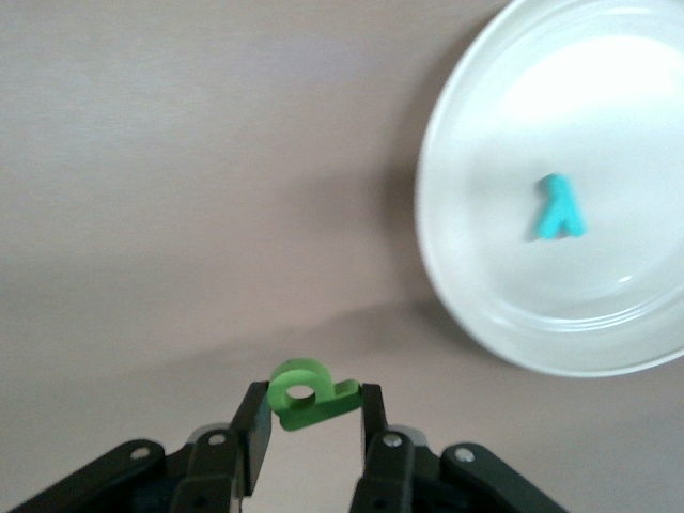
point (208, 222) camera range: 213 mm
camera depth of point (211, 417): 245 mm
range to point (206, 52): 191 mm
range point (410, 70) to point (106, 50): 142 mm
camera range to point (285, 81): 195 mm
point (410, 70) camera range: 196 mm
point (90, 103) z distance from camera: 194 mm
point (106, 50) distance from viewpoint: 189 mm
